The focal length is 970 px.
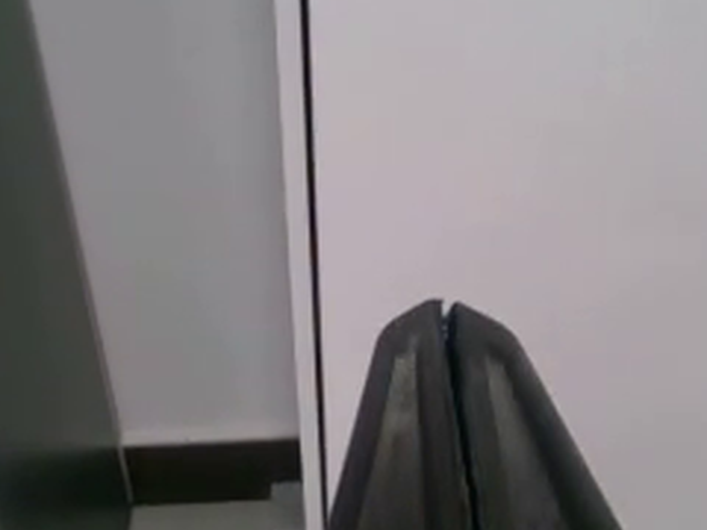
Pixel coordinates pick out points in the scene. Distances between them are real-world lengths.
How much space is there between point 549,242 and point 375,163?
72 millimetres

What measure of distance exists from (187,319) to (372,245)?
314 millimetres

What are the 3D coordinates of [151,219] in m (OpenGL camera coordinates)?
(-0.122, 0.026, -0.593)

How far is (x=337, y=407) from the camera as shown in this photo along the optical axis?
0.40 m

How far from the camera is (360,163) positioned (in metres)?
0.33

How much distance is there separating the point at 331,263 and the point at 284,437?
379 millimetres

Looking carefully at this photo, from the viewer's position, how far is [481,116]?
32.3 centimetres

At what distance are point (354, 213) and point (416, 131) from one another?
0.121 ft

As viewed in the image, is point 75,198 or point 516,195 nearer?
point 516,195

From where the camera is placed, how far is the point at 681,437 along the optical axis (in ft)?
1.35

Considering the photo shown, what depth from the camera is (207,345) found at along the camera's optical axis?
650mm

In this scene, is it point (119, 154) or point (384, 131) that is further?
point (119, 154)

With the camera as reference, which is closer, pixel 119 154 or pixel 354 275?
pixel 354 275

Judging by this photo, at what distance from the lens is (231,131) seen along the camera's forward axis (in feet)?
1.85

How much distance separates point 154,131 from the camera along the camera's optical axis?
0.56 metres

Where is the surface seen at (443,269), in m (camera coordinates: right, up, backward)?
(0.033, -0.002, -0.356)

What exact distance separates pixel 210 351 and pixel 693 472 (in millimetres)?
341

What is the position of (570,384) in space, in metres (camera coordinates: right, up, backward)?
(0.089, -0.050, -0.392)

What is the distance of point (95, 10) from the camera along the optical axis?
1.714ft

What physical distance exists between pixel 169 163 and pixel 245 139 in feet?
0.16

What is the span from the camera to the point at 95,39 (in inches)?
20.91
